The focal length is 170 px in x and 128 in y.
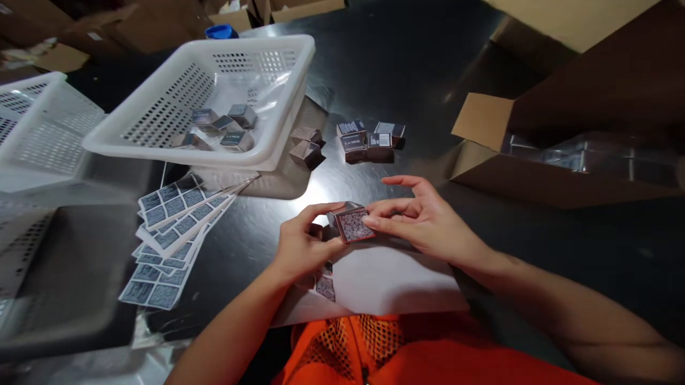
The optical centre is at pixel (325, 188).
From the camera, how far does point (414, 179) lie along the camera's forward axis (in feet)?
0.629

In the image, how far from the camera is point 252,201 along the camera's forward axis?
1.099 feet

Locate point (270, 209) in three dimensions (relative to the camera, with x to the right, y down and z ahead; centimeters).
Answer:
(-10.7, 5.3, 32.6)

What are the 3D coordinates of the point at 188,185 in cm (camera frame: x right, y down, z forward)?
(-29.9, -1.2, 36.6)

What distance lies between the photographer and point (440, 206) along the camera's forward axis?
0.165 m

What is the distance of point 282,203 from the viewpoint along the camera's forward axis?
0.331 metres

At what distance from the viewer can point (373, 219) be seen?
18.6cm

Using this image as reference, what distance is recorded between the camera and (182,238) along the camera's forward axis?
313 mm

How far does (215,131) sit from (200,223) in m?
0.287

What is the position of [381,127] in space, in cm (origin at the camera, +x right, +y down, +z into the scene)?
(10.5, -15.6, 32.2)

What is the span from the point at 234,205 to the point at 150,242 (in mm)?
179

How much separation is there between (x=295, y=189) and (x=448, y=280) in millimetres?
292

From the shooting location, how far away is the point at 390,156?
13.39 inches

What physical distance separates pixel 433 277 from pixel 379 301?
80 millimetres

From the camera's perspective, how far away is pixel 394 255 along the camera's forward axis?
9.00 inches

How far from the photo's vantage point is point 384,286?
20.2 cm

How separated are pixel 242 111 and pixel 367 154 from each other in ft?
0.986
